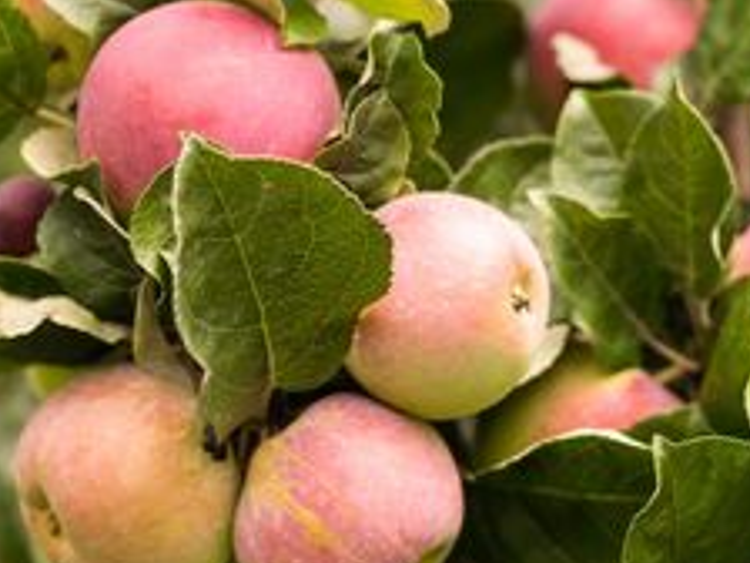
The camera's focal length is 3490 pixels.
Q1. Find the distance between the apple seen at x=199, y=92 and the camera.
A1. Close to 76.5 centimeters.

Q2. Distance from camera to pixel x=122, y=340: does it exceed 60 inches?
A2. Nope.

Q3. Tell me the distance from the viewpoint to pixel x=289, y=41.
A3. It's 78.2 centimeters away.

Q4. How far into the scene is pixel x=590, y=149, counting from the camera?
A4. Roughly 83.9 centimeters.

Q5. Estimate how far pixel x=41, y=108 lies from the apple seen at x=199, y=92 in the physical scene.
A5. Roughly 7.4 centimeters.

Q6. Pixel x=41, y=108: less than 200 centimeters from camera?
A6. Yep.

